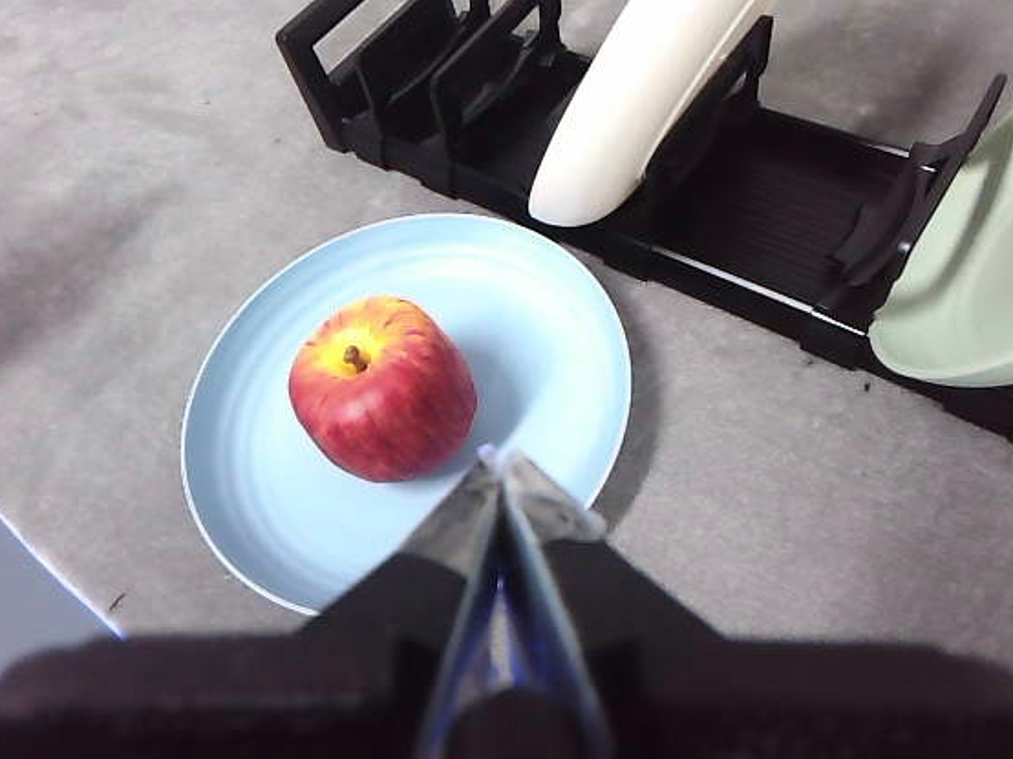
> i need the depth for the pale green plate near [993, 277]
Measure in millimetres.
334 mm
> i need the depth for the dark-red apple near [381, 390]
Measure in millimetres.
303 mm
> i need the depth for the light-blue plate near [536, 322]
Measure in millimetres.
388 mm
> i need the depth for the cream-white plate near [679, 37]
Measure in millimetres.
260 mm
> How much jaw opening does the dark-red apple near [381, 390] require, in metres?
0.066 m
